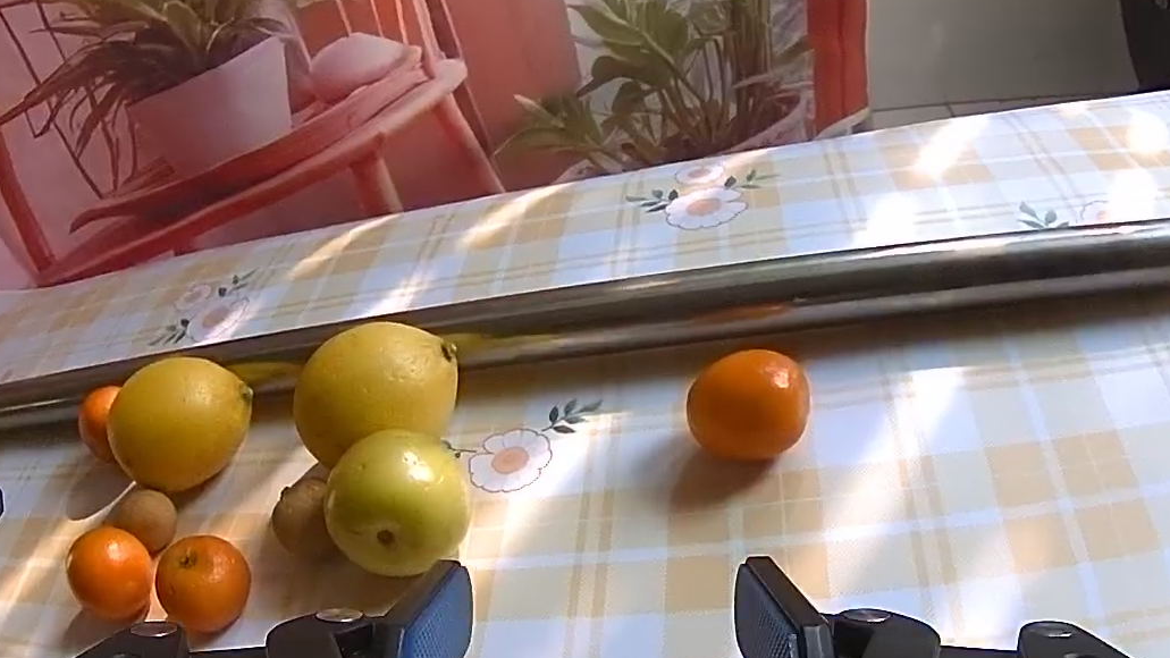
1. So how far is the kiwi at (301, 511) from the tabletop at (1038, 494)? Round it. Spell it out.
Twenty-four centimetres
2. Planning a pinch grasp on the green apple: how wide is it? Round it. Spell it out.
Five centimetres
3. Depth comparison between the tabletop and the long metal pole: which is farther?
The long metal pole
